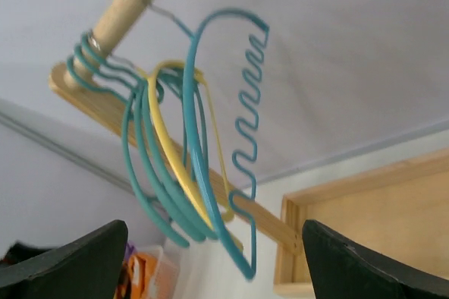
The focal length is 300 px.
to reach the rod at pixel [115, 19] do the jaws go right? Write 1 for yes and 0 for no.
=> 0
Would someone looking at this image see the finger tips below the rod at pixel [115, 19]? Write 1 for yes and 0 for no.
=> 1
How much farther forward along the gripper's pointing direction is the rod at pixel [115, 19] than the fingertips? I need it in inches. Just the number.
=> 9.2
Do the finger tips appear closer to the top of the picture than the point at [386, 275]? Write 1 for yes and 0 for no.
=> 1
